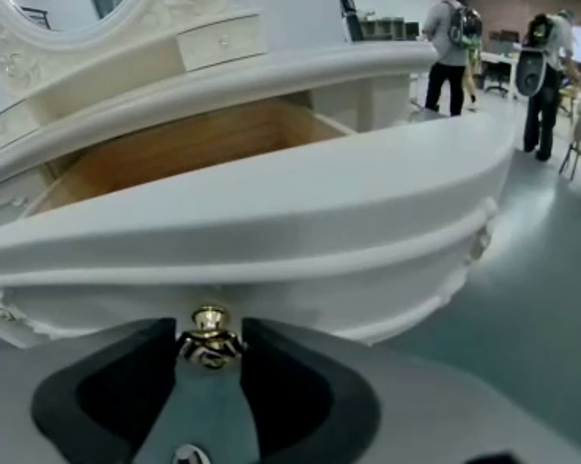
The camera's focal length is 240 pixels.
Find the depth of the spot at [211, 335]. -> Approximately 97 mm
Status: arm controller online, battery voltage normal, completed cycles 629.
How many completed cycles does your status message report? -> The status message reports 629 completed cycles.
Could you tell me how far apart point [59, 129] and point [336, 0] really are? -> Approximately 737 mm
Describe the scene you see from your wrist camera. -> Your gripper is at the front of a white, ornate dresser with a mirror, right by a shiny gold-colored knob, and a wide drawer is pulled open. The inside of the drawer is brown wood. In the background, people wearing backpacks stand in a bright room with a grey floor.
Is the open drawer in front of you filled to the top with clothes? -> No, no clothes can be seen filling the drawer.
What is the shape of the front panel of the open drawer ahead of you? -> Long and curved
